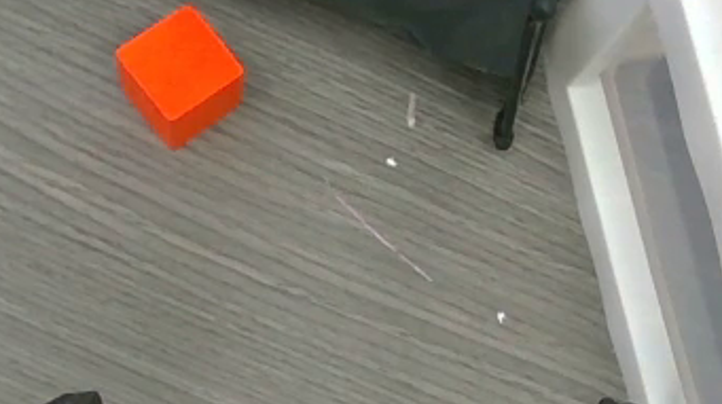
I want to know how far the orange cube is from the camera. 240 millimeters
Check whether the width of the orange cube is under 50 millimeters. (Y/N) Y
